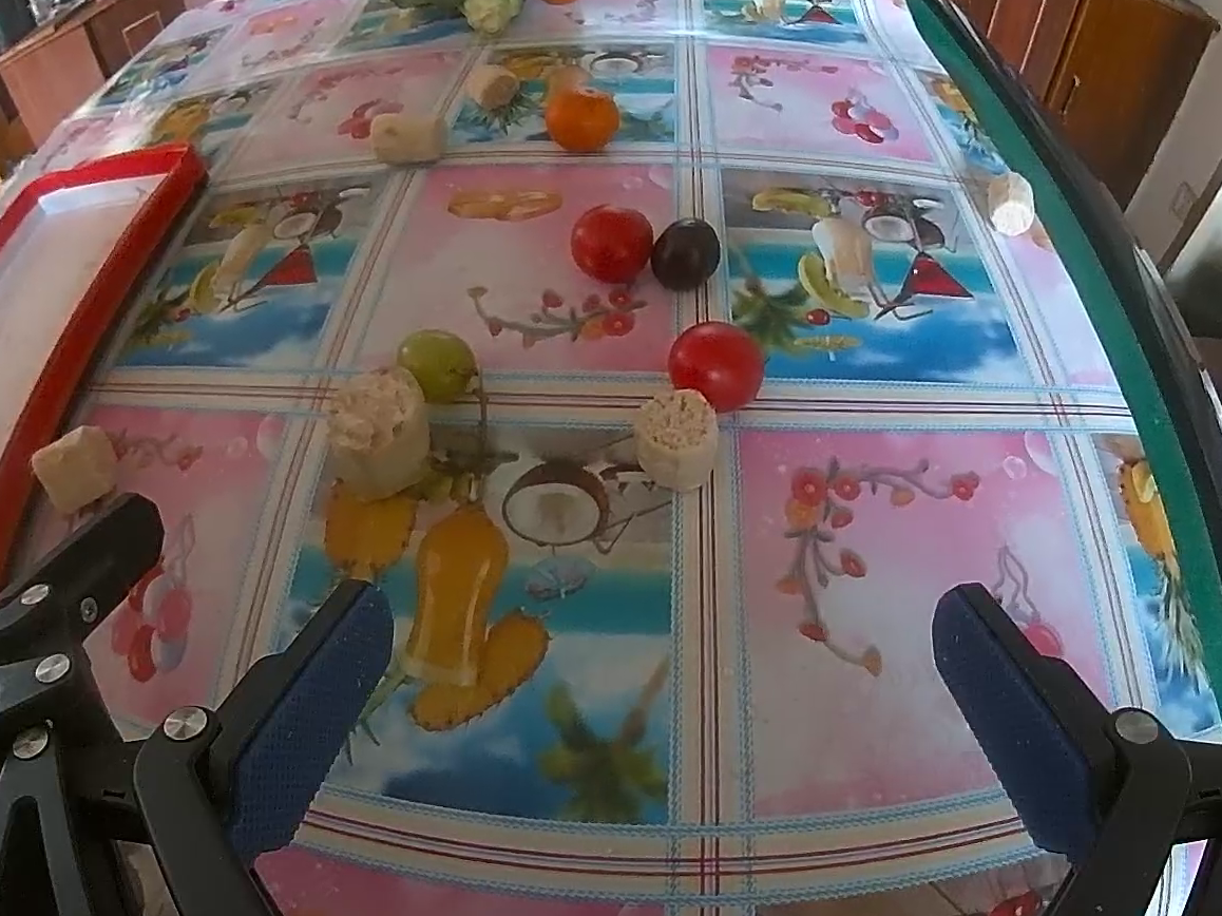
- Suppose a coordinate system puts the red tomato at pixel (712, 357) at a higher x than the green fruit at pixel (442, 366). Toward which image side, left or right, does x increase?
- right
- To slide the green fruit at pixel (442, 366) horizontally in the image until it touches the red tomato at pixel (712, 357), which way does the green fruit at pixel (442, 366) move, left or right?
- right
